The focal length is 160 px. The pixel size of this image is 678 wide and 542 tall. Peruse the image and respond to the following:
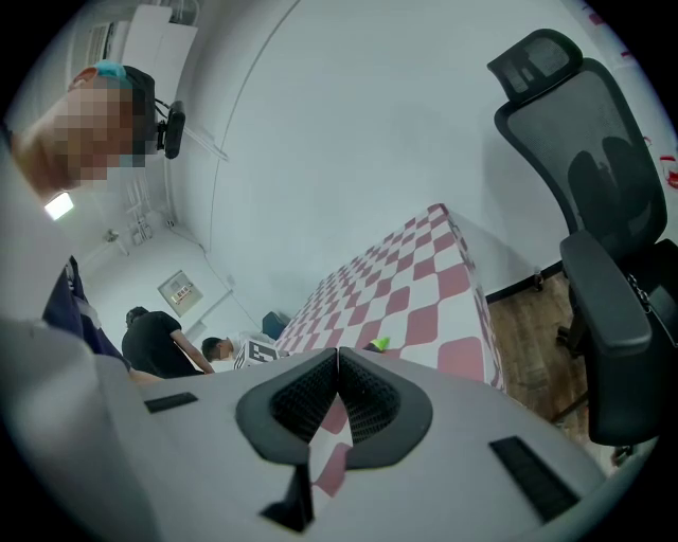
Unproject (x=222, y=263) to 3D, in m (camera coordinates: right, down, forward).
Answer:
(-1.650, -0.080, 1.984)

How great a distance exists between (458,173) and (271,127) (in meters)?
1.041

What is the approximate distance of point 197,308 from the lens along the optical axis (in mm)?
1795

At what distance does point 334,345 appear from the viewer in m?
0.433

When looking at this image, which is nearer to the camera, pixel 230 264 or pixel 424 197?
pixel 424 197

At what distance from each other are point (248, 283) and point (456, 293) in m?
2.240

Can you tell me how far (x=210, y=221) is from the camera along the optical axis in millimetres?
1550

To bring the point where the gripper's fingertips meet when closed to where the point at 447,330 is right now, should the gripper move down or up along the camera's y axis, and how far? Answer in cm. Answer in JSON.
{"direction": "down", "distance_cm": 4.7}

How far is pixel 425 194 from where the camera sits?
672mm

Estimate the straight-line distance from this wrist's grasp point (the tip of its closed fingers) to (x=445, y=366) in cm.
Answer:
19.0

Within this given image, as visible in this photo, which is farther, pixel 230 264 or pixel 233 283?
pixel 233 283

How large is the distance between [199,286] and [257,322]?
1047 millimetres

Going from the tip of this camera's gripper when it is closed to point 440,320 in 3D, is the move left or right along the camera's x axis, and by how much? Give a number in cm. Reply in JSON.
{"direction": "right", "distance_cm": 18.3}

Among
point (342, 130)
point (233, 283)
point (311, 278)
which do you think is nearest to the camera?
point (342, 130)

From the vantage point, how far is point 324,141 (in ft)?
2.296

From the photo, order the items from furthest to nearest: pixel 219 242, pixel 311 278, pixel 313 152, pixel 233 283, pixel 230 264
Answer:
pixel 233 283 → pixel 230 264 → pixel 219 242 → pixel 311 278 → pixel 313 152

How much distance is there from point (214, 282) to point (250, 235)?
4.515 feet

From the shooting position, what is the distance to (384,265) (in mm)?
616

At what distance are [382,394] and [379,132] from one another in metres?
0.876

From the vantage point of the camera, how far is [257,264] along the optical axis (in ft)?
5.266

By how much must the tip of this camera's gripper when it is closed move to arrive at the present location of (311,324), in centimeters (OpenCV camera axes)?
(-11.6, 20.1, 59.2)

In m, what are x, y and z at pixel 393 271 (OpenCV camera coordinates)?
(0.181, 0.009, 0.515)

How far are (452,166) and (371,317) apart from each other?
0.725 m

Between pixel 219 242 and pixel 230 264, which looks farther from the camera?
pixel 230 264

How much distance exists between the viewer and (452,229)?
0.472 metres

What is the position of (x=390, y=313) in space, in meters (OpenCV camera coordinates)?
(0.123, 0.109, 0.366)

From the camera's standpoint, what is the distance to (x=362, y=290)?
0.583 metres
